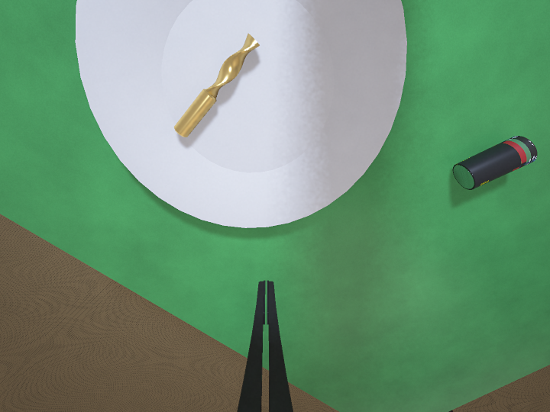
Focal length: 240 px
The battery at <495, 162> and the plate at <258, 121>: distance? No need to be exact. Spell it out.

twenty centimetres

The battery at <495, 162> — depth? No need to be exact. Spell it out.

twenty centimetres

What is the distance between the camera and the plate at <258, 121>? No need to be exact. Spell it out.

nineteen centimetres

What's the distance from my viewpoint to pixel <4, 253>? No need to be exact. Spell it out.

one hundred two centimetres

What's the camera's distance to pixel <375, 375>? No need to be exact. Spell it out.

thirty-six centimetres

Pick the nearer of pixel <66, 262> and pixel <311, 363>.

pixel <311, 363>

